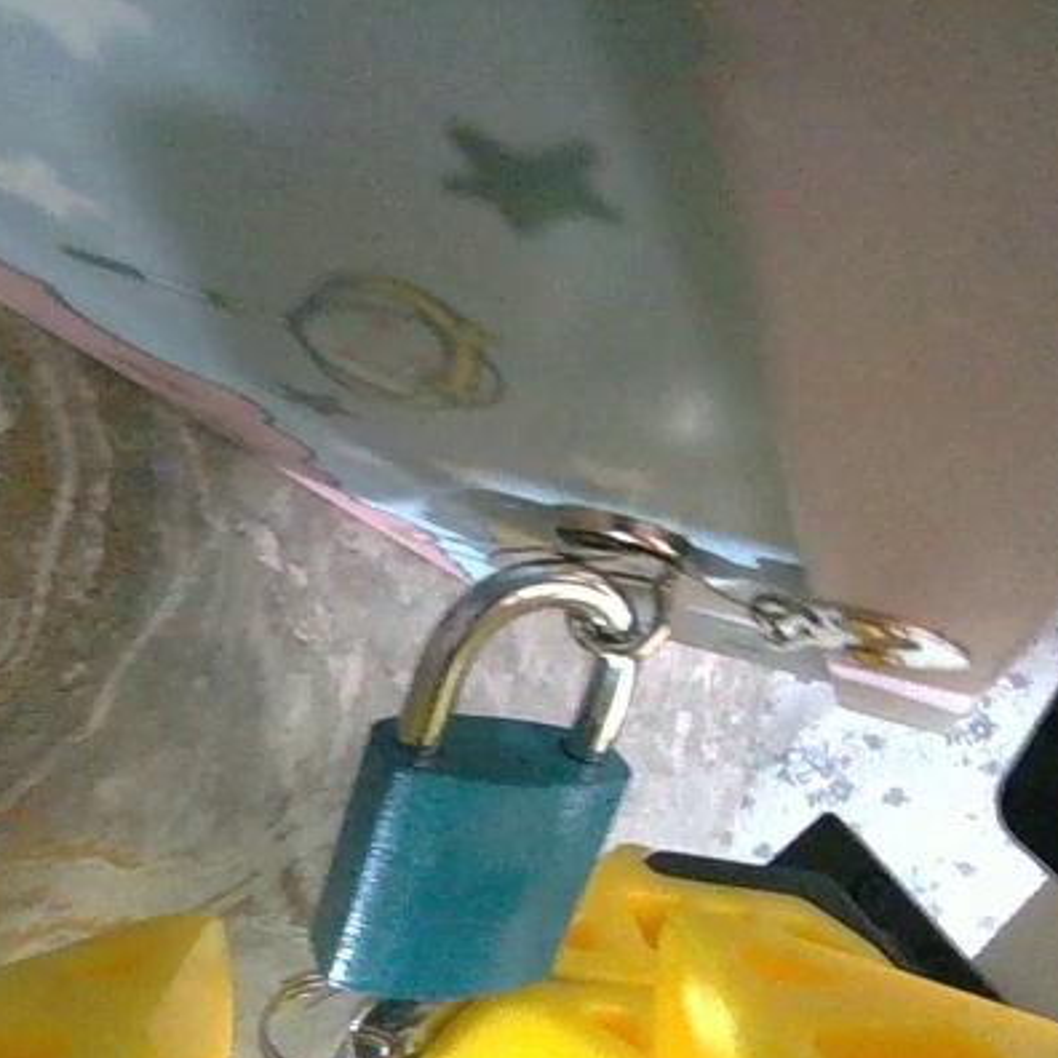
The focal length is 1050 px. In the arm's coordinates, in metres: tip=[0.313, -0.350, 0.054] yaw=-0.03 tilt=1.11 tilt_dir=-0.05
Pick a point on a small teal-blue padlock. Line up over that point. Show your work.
Small teal-blue padlock: at (468, 856)
Going straight down, the gripper lands at: (355, 937)
Error right in the image ≈ 0.005 m
Error up in the image ≈ 0.009 m
Image right, in the arm's axes = (cos(yaw), sin(yaw)) = (cos(-0.03), sin(-0.03)) = (1.000, -0.030)
Image up, in the arm's axes = (-sin(yaw), cos(yaw)) = (0.030, 1.000)
Move = error right × image right + error up × image up = 0.005 × (1.000, -0.030) + 0.009 × (0.030, 1.000) = (0.005, 0.009) m
Target = tip + move = (0.313, -0.350) + (0.005, 0.009) = (0.318, -0.341) m
Length of the move = √(0.005² + 0.009²) = 0.010 m
Lined up before moving (within 0.02 m)? 0.010 < 0.02, so yes
